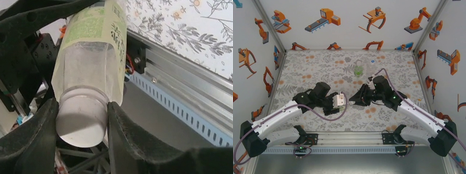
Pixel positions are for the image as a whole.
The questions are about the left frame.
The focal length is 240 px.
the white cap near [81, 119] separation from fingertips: 2.1 centimeters
